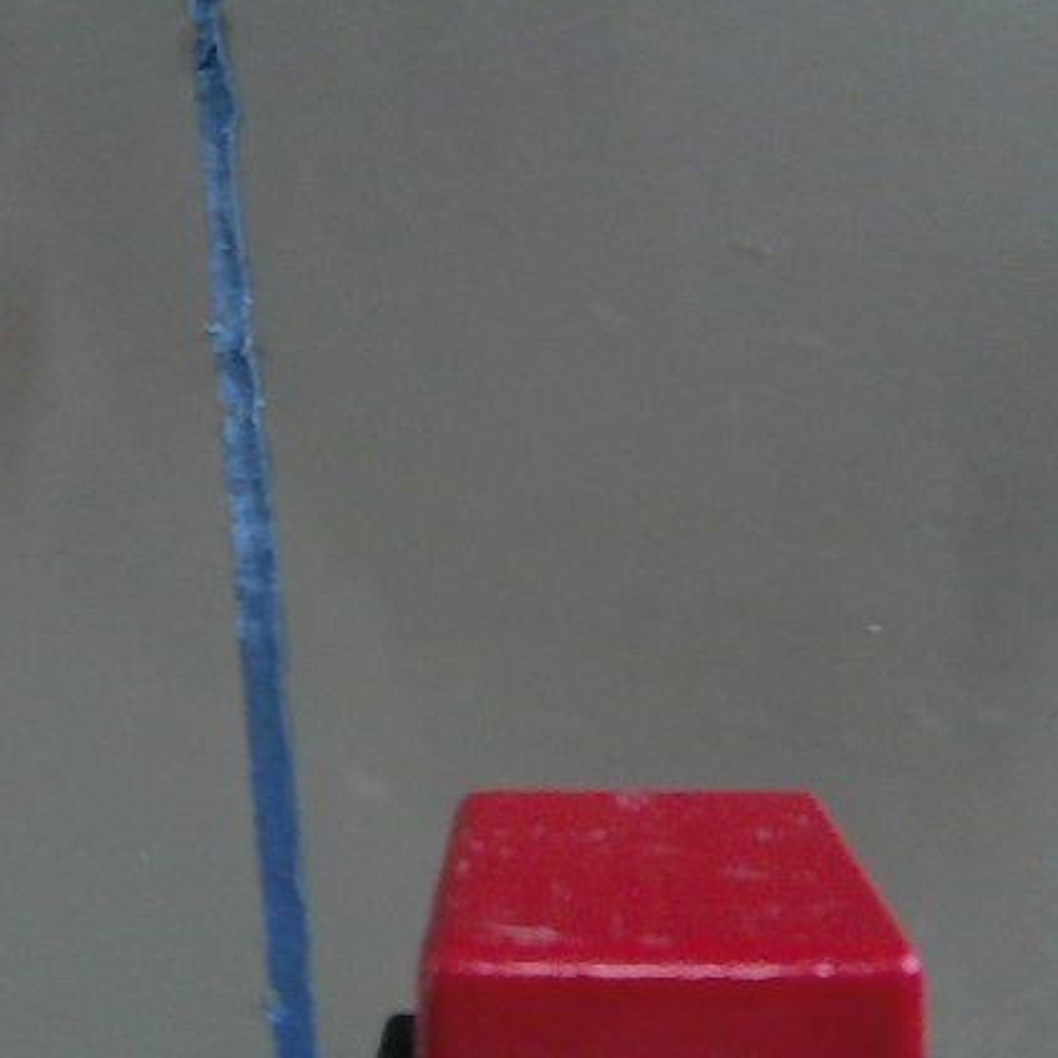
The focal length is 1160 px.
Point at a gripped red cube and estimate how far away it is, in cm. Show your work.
Location: (608, 925)
Opposite edges: (432, 924), (895, 924)
Span in pixels = 895 - 432 = 463 px
Real span: about 4.2 cm
Depth = focal length * real span / span in pixels = 1160 * 4.2 / 463 = 10.5 cm
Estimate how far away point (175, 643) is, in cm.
24.9
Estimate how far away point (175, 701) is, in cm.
24.9
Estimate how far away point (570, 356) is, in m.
0.23
